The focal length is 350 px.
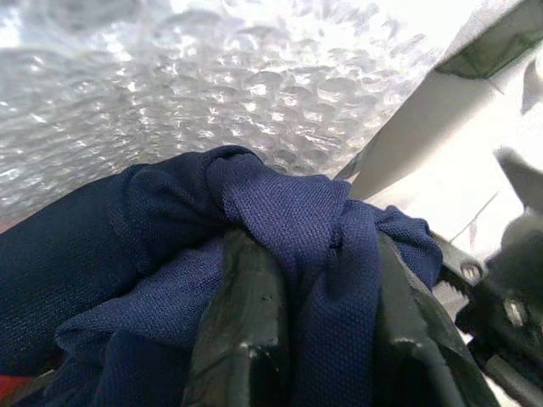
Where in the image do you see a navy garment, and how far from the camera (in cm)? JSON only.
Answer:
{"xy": [280, 255], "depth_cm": 6.8}

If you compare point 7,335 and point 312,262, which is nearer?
point 312,262

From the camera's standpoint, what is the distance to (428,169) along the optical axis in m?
0.43

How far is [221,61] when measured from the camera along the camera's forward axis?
0.255 feet

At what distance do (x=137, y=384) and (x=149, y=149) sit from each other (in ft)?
0.25

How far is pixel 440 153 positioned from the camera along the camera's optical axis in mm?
423

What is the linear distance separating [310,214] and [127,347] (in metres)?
0.05

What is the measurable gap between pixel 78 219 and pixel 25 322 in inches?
1.25

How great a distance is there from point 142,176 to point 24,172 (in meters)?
0.04

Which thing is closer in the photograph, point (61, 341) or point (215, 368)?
point (215, 368)

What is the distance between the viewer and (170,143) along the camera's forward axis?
121mm

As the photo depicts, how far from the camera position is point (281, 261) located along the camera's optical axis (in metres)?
0.07

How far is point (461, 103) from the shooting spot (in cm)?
39.9

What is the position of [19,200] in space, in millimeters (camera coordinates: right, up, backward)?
(-85, 1, -114)

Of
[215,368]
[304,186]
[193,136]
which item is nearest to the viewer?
[215,368]

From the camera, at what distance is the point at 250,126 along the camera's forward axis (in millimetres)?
117

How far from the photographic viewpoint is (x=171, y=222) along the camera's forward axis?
9.6 centimetres

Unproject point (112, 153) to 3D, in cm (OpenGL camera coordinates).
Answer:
(-5.4, 1.7, -11.5)
